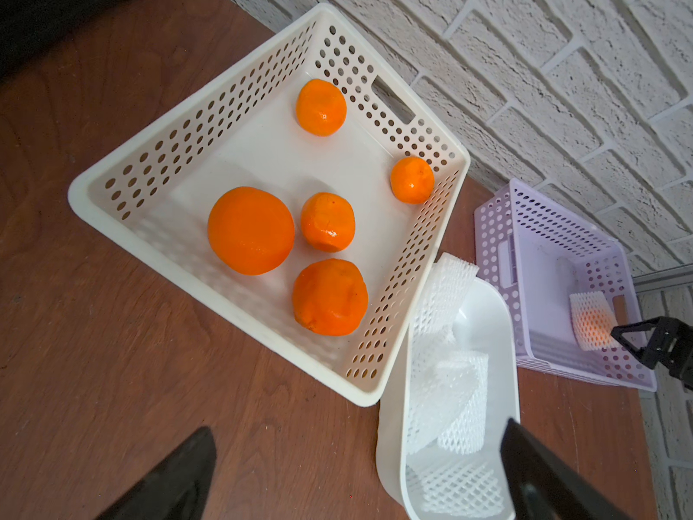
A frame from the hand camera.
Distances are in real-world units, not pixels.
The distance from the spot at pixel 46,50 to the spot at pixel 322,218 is 29 centimeters.
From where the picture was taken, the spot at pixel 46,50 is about 29 centimeters away.
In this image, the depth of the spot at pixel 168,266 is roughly 20 centimeters.
